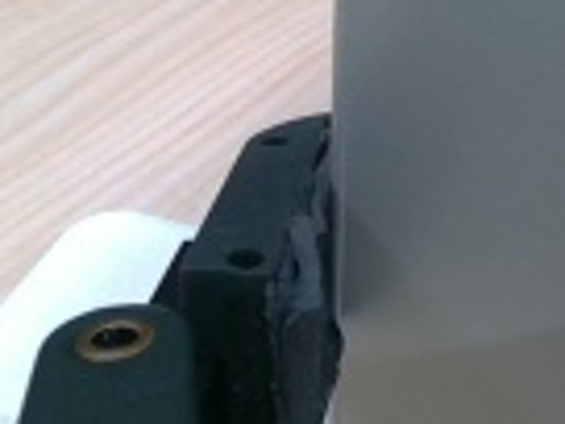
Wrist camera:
- line length point [309, 76] to point [72, 72] (millimeters): 87
- point [72, 72] depth value (millimeters): 351
- point [533, 106] camera depth (millimeters): 71
